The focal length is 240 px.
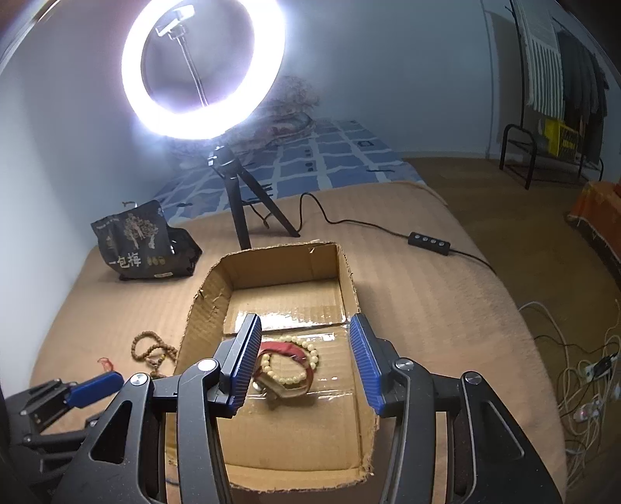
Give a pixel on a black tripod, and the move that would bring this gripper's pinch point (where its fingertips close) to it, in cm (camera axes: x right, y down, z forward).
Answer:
[235,197], offset (-10.6, -12.5, 20.5)

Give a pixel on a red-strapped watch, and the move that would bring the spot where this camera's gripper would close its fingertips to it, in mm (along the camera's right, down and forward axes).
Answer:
[306, 362], offset (0, 67, 91)

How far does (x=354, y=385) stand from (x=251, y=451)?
0.406 ft

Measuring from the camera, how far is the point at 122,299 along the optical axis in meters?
0.374

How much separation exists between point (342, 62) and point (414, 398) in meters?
1.635

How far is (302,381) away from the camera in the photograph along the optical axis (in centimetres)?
21.4

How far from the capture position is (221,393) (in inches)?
2.65

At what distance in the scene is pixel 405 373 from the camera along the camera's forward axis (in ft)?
0.231

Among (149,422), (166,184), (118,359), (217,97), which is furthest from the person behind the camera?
(166,184)

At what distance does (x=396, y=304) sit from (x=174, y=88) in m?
0.420

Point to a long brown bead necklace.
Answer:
[150,348]

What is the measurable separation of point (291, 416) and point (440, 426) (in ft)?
0.488

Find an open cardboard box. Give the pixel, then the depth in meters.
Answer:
(347, 281), 0.258 meters

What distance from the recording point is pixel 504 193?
1.009 meters

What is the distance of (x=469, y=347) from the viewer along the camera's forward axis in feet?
0.695

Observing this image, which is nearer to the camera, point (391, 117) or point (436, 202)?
point (436, 202)

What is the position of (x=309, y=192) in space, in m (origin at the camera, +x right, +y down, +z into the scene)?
(0.009, -0.154, 0.551)

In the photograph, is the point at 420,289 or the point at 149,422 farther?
the point at 420,289

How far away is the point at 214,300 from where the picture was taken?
287 millimetres

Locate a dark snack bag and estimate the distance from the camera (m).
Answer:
[143,240], 0.363 m

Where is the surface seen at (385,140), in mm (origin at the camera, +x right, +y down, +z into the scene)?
(556, -818, 1450)

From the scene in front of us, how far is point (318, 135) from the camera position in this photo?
3.439 ft

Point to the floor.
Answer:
[582, 368]
